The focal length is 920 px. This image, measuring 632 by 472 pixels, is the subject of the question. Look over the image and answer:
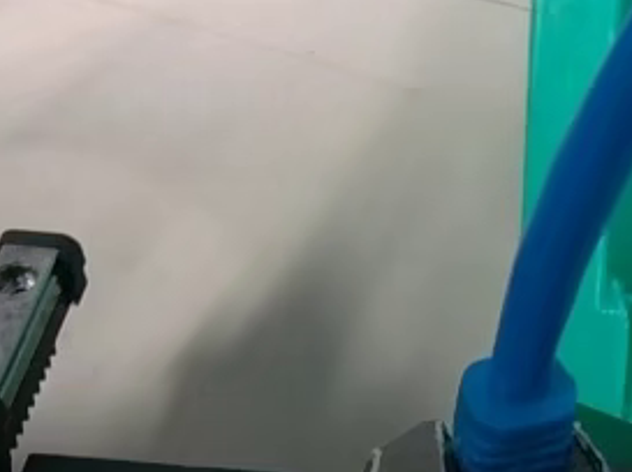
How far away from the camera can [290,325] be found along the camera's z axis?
165 millimetres

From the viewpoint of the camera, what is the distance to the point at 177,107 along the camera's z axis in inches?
8.28

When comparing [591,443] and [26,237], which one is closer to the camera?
[591,443]

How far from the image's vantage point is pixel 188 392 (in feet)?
0.51

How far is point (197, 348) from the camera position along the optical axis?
16.4cm

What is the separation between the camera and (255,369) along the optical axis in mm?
158

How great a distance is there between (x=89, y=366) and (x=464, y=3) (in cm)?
11.6

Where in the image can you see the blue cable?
(614, 116)

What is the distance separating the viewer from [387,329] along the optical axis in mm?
159

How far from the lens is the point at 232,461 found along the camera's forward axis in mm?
143

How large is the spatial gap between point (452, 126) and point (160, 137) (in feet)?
0.21

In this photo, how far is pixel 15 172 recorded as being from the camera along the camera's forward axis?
20.5cm

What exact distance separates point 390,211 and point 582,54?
0.216 feet

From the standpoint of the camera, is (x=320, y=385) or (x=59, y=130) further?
(x=59, y=130)

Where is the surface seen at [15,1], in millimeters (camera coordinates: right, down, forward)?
(-74, -58, 246)

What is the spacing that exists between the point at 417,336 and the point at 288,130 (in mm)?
63

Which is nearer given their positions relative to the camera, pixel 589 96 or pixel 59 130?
pixel 589 96

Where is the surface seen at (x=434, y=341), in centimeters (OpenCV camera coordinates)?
(2.0, 1.8, 15.4)
